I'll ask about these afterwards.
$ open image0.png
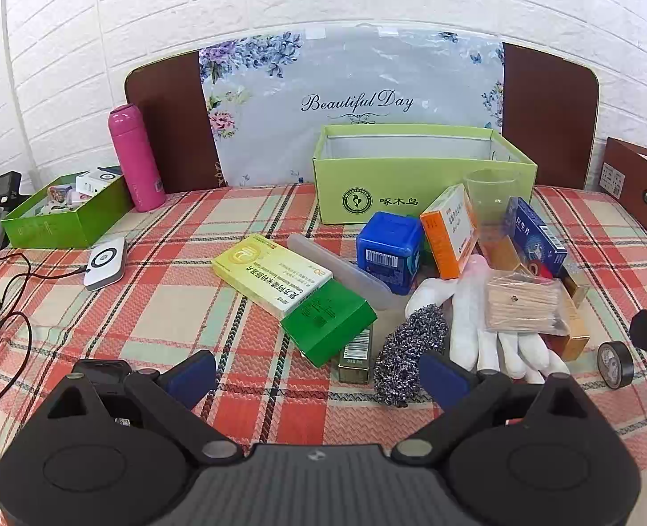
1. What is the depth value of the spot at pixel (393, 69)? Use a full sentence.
The estimated depth of the spot at pixel (393, 69) from the camera is 42.9 cm.
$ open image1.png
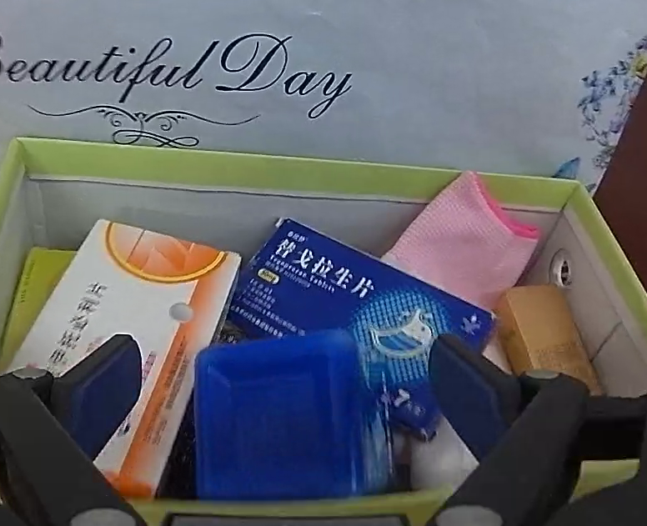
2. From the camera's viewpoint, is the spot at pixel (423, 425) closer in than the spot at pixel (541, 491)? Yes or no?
no
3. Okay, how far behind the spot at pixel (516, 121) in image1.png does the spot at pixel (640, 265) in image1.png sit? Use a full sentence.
The distance from the camera to the spot at pixel (640, 265) in image1.png minus the distance to the spot at pixel (516, 121) in image1.png comes out to 10.1 cm.
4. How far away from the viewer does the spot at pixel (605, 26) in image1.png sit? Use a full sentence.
Along the camera's viewing axis, the spot at pixel (605, 26) in image1.png is 25.1 cm out.
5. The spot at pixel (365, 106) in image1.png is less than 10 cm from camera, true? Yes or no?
no
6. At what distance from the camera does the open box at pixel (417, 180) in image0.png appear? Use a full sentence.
The open box at pixel (417, 180) in image0.png has a depth from the camera of 36.9 cm.
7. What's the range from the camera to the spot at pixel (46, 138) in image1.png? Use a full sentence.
The distance from the camera to the spot at pixel (46, 138) in image1.png is 24.6 cm.
